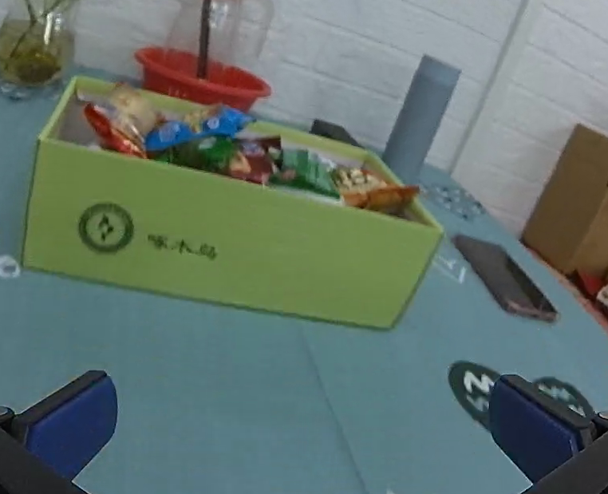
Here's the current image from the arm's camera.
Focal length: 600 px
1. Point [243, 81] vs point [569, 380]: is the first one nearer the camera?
no
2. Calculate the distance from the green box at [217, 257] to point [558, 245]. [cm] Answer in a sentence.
I'd say 82.7 cm.
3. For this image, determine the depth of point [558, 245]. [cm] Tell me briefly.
Around 102.7 cm.
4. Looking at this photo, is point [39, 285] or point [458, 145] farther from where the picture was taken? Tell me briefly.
Point [458, 145], I'd say.
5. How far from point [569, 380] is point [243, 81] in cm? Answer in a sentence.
I'd say 58.7 cm.
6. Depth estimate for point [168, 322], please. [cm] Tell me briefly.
36.8 cm from the camera.
